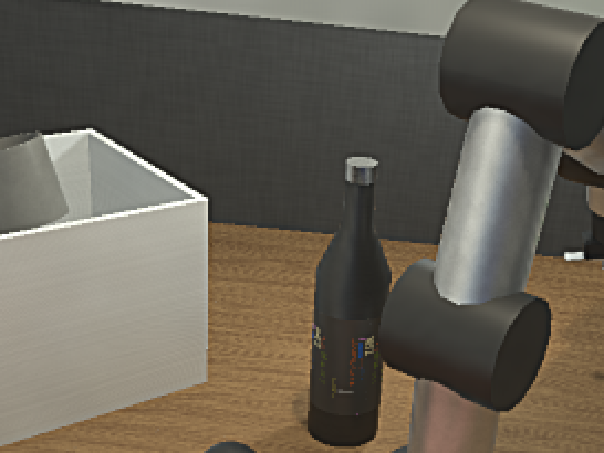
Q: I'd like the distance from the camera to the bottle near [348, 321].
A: approx. 1.06 m
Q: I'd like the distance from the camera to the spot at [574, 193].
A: approx. 1.57 m
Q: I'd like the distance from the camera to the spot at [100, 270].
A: approx. 1.10 m
